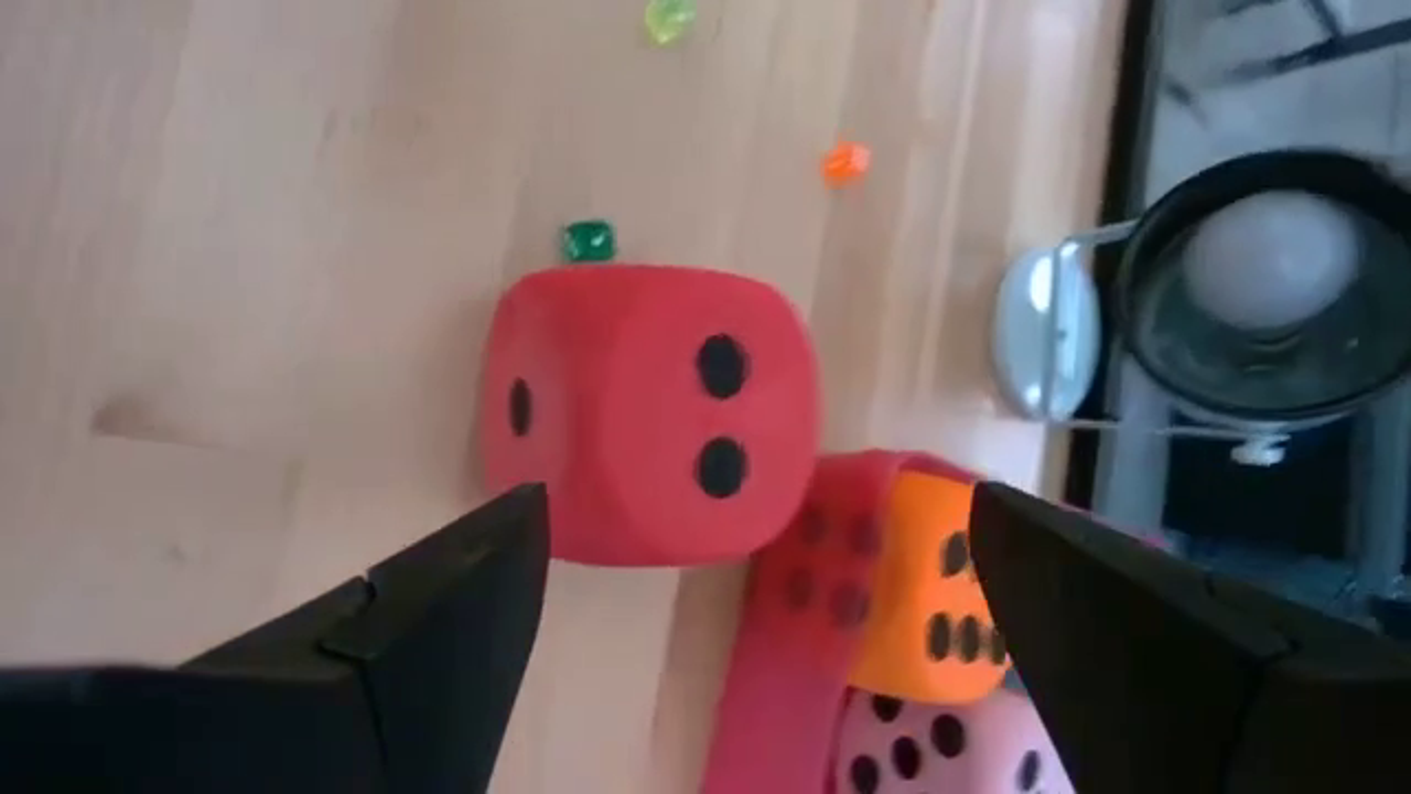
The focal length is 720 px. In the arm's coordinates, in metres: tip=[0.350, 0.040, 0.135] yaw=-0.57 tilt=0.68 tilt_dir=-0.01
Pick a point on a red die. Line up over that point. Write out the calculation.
Red die: at (644, 413)
Spot straight below the gripper: (535, 459)
Offset right in the image ~ 0.019 m
Offset up in the image ~ 0.012 m
Image right, in the arm's axes = (cos(yaw), sin(yaw)) = (cos(-0.57), sin(-0.57)) = (0.842, -0.540)
Image up, in the arm's axes = (-sin(yaw), cos(yaw)) = (0.540, 0.842)
Move = offset right * image right + offset up * image up = 0.019 * (0.842, -0.540) + 0.012 * (0.540, 0.842) = (0.022, 0.000) m
Goal = tip + move = (0.350, 0.040) + (0.022, 0.000) = (0.372, 0.040) m
Length of the move = sqrt(0.022**2 + 0.000**2) = 0.022 m
Lined up to begin with (within 0.02 m)? 0.022 >= 0.02, so no
